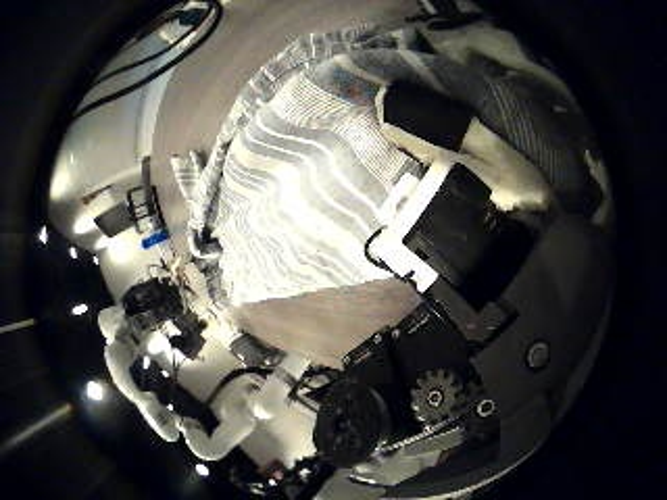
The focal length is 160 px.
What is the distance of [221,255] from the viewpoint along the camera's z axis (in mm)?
312

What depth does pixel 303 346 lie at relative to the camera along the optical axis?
354mm

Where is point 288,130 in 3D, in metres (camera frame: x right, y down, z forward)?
(-0.038, -0.114, 0.129)

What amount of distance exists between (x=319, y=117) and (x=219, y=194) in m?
0.219

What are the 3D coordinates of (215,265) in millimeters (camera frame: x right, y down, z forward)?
(-282, 49, 341)

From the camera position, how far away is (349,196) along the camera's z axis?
0.442 ft

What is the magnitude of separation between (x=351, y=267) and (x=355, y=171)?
3.83 inches

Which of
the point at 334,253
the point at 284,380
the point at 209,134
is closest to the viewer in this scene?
the point at 334,253

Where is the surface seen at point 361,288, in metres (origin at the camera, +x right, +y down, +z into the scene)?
(0.041, 0.052, 0.186)

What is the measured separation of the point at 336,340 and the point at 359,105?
1.095 ft

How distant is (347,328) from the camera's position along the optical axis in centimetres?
23.3

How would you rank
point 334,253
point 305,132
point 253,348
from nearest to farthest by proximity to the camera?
point 305,132
point 334,253
point 253,348

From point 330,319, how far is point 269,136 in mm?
269

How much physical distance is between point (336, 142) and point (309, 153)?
0.030m

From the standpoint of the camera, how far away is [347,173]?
0.126 metres

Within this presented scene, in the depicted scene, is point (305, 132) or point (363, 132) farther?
point (305, 132)

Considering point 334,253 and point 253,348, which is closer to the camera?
point 334,253

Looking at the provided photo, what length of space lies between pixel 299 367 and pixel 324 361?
250 millimetres

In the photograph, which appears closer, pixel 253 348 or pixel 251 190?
pixel 251 190

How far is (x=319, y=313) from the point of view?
0.250m

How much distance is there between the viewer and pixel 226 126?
16.3cm

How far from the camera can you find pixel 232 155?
0.580 ft

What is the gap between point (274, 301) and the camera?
0.311 m
